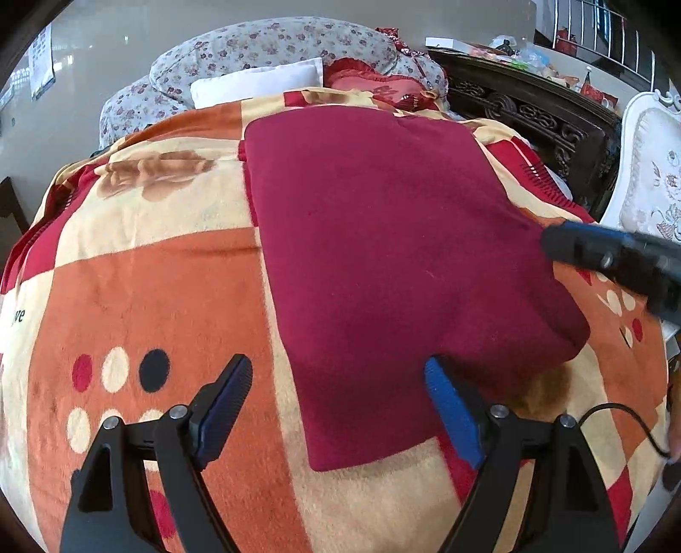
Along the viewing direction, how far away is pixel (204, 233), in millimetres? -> 196 millimetres
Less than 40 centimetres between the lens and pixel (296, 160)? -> Yes
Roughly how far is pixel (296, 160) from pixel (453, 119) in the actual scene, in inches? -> 34.0 inches
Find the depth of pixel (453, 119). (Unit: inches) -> 28.2 inches
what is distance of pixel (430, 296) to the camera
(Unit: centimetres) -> 12.0 centimetres
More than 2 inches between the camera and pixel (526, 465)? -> Yes
